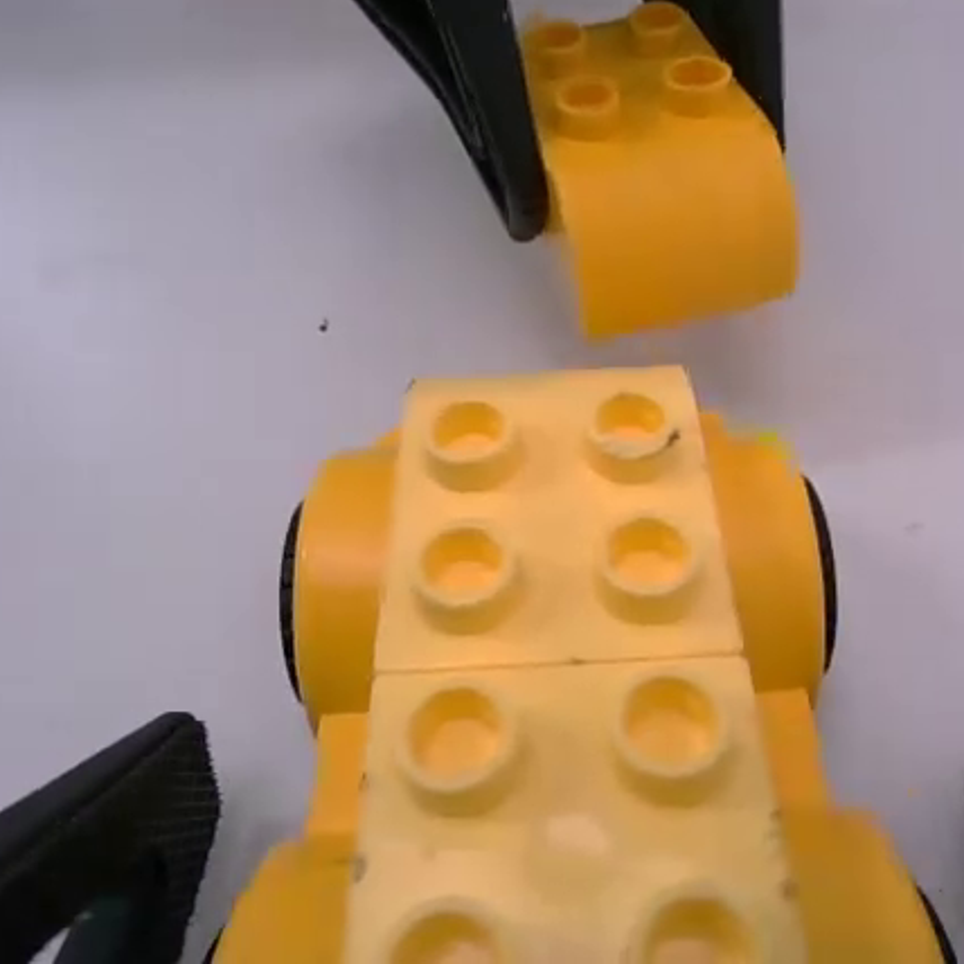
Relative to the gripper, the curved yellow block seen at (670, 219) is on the right.
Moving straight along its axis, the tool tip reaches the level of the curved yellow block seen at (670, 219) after 4.9 centimeters.
